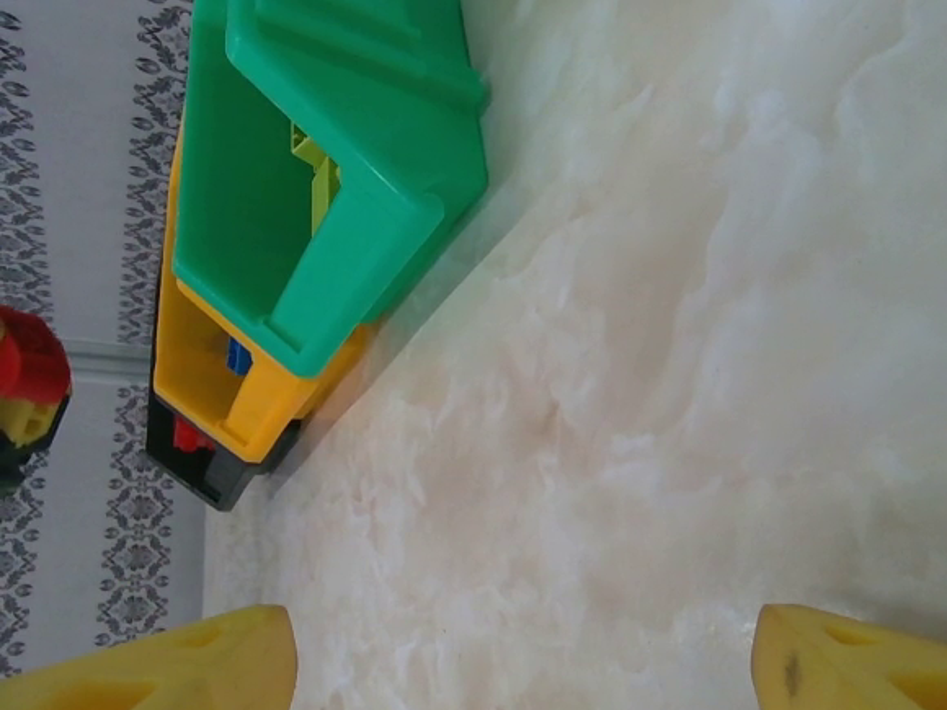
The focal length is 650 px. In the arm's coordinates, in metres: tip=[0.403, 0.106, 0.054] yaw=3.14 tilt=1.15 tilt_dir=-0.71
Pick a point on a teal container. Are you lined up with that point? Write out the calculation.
Teal container: pixel (371, 74)
Going straight down, the gripper lands at: (729, 613)
Error right in the picture: about -0.078 m
Error up in the picture: about 0.143 m
Picture right, in the arm's axes = (cos(yaw), sin(yaw)) = (cos(3.14), sin(3.14)) = (-1.000, 0.002)
Picture up, in the arm's axes = (-sin(yaw), cos(yaw)) = (-0.002, -1.000)
Move = error right * picture right + error up * picture up = -0.078 * (-1.000, 0.002) + 0.143 * (-0.002, -1.000) = (0.078, -0.143) m
Goal = tip + move = (0.403, 0.106) + (0.078, -0.143) = (0.481, -0.037) m
Distance to move = sqrt(0.078^2 + (-0.143)^2) = 0.163 m
Lined up (within 0.02 m)? 0.163 >= 0.02, so no
